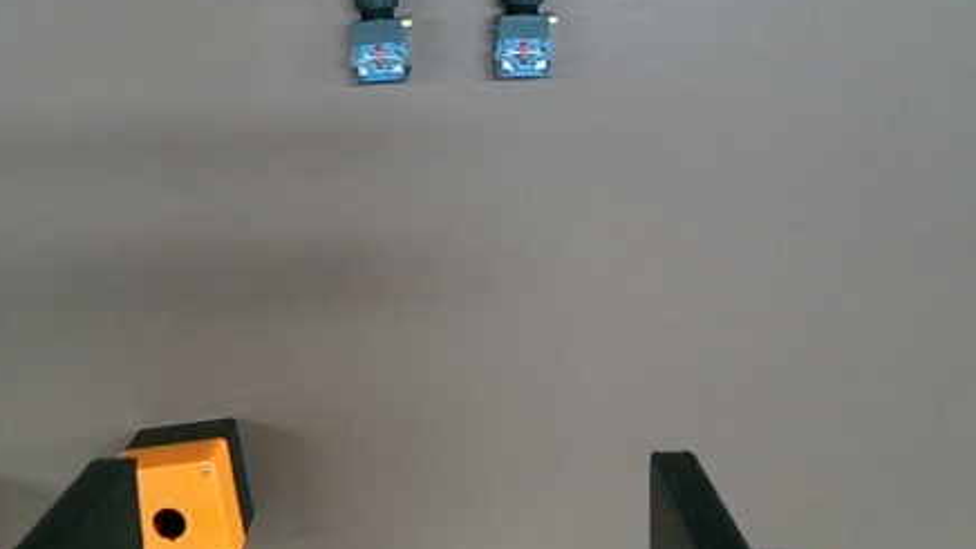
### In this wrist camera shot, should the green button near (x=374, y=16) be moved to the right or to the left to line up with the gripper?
right

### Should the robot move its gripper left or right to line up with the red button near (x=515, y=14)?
right

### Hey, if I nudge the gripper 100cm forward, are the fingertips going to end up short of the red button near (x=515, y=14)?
no

